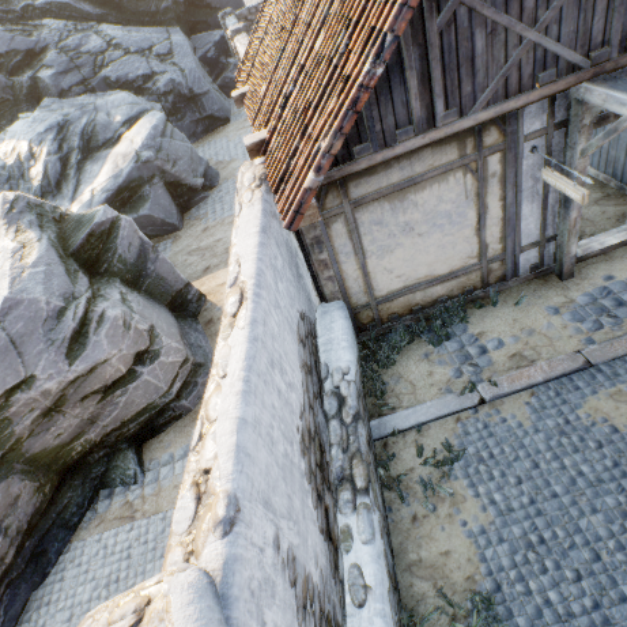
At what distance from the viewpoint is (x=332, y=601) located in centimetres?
392

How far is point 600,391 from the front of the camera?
220 inches

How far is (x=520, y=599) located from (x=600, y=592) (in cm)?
71

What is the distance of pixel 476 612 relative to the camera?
171 inches

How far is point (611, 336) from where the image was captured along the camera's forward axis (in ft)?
20.0

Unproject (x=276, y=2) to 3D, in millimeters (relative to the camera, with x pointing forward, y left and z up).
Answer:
(8391, 732, 6035)

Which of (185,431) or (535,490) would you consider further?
(185,431)

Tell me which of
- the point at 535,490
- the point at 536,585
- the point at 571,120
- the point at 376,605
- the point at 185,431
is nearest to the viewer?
the point at 376,605

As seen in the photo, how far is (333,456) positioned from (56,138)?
43.6 feet

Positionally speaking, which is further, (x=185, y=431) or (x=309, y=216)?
(x=185, y=431)

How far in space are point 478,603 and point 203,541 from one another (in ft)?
10.5

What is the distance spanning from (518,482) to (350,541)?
217cm

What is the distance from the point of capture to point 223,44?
67.0ft

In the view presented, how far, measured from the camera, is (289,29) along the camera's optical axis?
692 cm

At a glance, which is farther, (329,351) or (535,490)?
(329,351)

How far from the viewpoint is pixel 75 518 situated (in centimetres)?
626

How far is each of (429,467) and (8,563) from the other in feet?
18.4

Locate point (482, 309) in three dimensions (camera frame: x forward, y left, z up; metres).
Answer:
(7.06, -2.65, 0.07)

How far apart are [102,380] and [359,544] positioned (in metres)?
4.02

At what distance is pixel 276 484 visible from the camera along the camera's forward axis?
324 centimetres

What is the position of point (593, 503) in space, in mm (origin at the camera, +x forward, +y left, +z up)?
(4748, -2930, -2001)

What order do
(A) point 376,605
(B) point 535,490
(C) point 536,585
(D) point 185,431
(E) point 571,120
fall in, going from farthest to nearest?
1. (D) point 185,431
2. (E) point 571,120
3. (B) point 535,490
4. (C) point 536,585
5. (A) point 376,605

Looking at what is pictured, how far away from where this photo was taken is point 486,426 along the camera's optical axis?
567 centimetres
